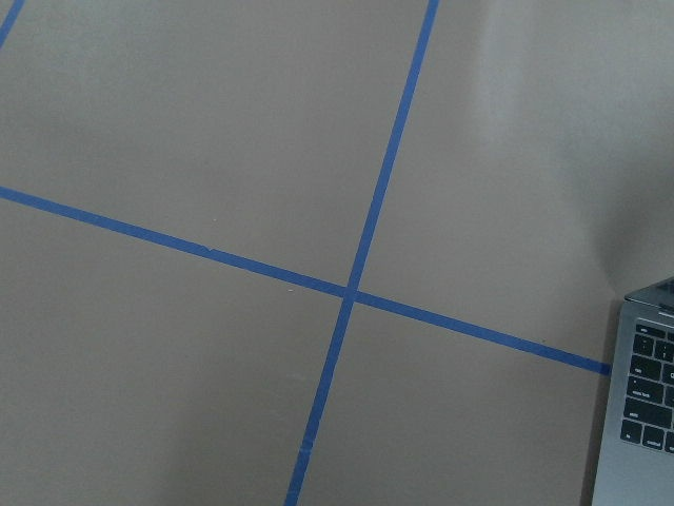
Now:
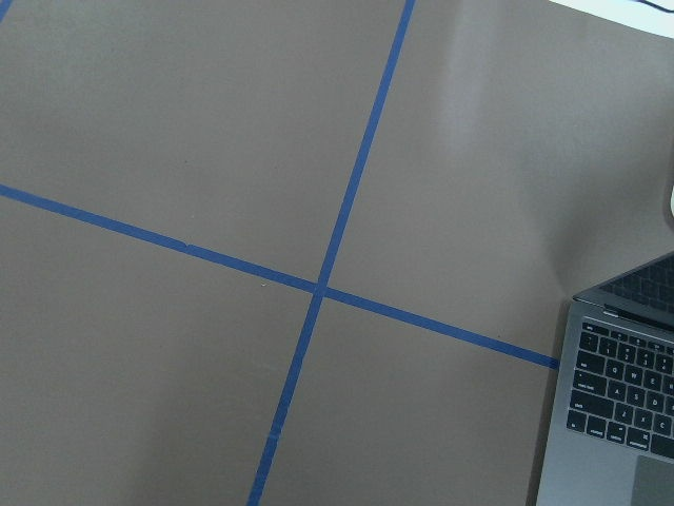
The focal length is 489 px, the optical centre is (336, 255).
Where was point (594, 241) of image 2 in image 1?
[646, 236]
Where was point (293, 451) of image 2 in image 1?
[326, 466]
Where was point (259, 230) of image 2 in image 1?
[285, 232]
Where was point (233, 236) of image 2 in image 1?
[257, 239]
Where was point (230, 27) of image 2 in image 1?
[248, 19]
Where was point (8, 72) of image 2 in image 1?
[23, 74]
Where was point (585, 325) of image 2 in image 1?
[638, 327]
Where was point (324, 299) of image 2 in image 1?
[355, 304]
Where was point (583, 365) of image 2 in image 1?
[638, 370]
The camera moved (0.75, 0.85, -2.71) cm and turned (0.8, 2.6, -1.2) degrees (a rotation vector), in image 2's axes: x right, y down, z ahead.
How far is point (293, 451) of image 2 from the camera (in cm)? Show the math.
Match in image 1: (326, 466)
Lens distortion: small
Corrected for the turn = (326, 466) rotated by (-0.8, -2.6, 1.2) degrees = (299, 474)
Shift in y = 474 - 451 = 23 px
Pixels from centre = 474 - 255 = 219 px
Depth = (focal length * move down - pixels from centre * move ahead) / shift = (489 * 0.85 - 219 * (-2.71)) / 23 = (415.65 - (-593.49)) / 23 = 1009.14 / 23 = 43.9 cm
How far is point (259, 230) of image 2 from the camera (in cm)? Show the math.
Match in image 1: (285, 232)
Lens distortion: small
Corrected for the turn = (285, 232) rotated by (-0.8, -2.6, 1.2) degrees = (263, 237)
Shift in y = 237 - 230 = 7 px, too small to triangulate
Estimated depth ≈ 47.6 cm
